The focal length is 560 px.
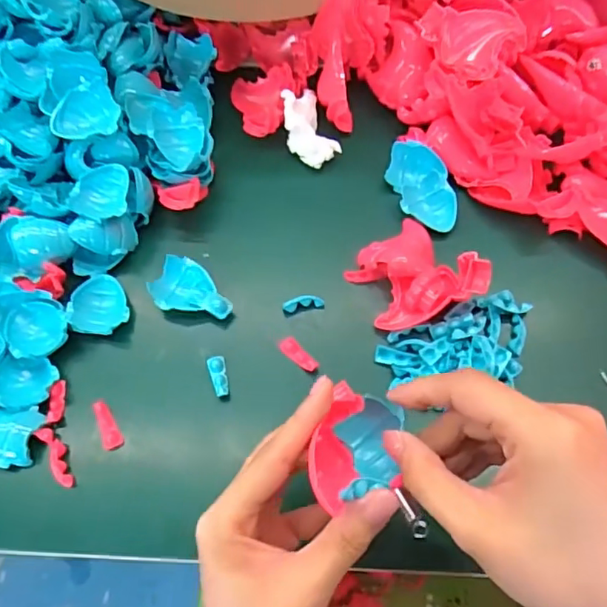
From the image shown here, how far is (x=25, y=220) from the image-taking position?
1.257 ft

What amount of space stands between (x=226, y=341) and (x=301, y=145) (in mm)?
167

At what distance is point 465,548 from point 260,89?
0.386m

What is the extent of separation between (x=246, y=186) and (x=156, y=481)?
0.748ft

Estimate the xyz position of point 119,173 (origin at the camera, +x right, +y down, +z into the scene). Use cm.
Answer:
(-13.0, -9.1, 39.3)

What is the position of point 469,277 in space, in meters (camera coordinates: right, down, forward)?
(0.109, -0.017, 0.366)

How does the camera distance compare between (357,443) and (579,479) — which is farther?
(357,443)

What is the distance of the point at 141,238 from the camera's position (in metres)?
0.414

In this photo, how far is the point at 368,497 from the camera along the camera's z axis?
23.5 centimetres

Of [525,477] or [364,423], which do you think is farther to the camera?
[364,423]

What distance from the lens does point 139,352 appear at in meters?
0.382

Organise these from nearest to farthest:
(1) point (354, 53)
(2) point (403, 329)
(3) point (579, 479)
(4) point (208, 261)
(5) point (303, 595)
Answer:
(3) point (579, 479), (5) point (303, 595), (2) point (403, 329), (4) point (208, 261), (1) point (354, 53)

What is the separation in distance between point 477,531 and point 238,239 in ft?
0.903

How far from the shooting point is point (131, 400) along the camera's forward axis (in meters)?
0.362

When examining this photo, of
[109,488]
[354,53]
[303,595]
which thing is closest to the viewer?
[303,595]

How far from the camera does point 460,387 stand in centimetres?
22.7

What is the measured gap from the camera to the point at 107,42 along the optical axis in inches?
17.24

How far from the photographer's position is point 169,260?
38.8 centimetres

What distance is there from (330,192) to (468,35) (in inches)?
6.03

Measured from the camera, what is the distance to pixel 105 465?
1.130 feet

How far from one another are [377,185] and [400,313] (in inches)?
4.57

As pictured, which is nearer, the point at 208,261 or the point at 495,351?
the point at 495,351

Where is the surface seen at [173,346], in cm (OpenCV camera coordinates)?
(-8.9, 2.9, 38.4)
